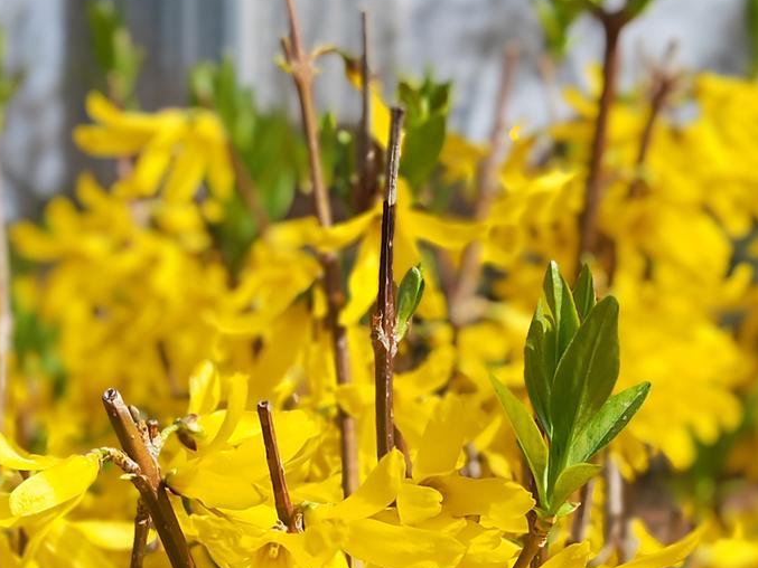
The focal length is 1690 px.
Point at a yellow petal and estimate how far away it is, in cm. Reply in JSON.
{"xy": [54, 485], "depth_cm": 27.1}
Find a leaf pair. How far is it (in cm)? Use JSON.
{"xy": [570, 387], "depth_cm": 27.1}
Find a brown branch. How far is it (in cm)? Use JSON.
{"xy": [387, 301], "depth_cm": 27.4}
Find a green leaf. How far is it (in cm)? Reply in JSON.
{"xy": [583, 378], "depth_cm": 27.0}
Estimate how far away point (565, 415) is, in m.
0.271
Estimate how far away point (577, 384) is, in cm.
27.0
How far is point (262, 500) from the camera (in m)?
0.277
